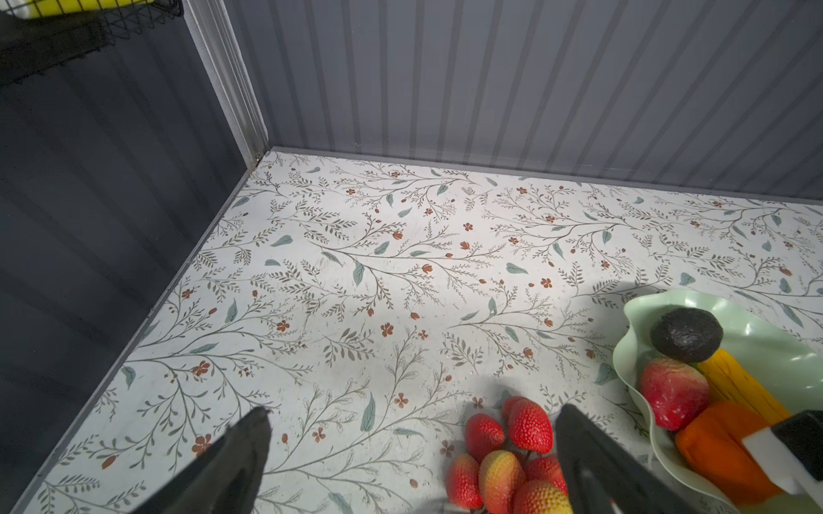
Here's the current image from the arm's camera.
Which sideways nudge to the avocado is the risky one with the red strawberry at <530, 432> nearby, right or left from the camera's view?
A: left
B: right

A

Should someone who says the avocado appears right of the gripper in the wrist camera view be corrected?
A: yes
B: no

B

Measuring in pixels up from the bottom edge of the photo, is the avocado at a greater height than the red strawberry at <530, 432>?
A: yes
B: no

A

